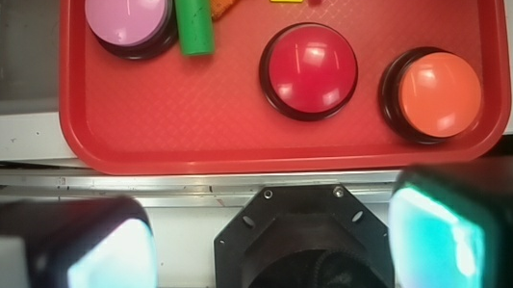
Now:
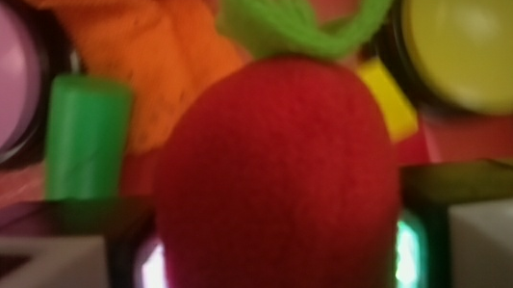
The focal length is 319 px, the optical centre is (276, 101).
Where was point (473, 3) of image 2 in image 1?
out of view
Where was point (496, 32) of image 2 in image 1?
out of view
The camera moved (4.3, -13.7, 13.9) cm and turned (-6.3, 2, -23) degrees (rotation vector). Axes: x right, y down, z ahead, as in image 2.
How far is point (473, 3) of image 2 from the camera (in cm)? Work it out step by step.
Match in image 1: out of view, so can't triangulate
Estimated depth ≈ 10.5 cm
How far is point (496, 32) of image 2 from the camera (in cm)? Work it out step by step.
Match in image 1: out of view, so can't triangulate
Estimated depth ≈ 10.6 cm
